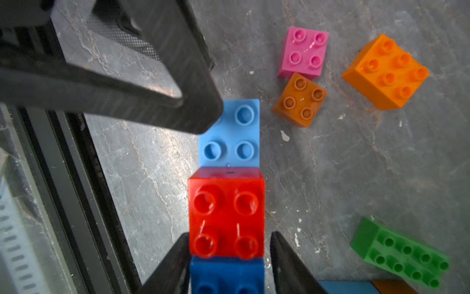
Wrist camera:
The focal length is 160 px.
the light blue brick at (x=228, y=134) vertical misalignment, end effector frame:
55mm up
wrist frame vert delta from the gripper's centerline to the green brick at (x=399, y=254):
52mm down
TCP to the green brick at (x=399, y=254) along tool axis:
26mm
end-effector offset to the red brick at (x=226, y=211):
2mm left, then 31mm up, then 9mm back
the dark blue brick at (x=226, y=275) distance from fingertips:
23mm
